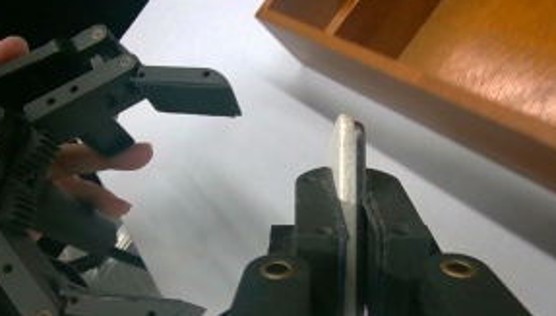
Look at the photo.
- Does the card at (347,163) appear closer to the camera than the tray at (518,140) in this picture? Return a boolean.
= true
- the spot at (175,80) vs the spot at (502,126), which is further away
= spot at (175,80)
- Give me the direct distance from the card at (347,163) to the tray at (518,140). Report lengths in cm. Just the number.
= 8.1
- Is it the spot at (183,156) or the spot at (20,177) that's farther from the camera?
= spot at (183,156)
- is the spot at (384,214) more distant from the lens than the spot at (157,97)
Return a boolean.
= false
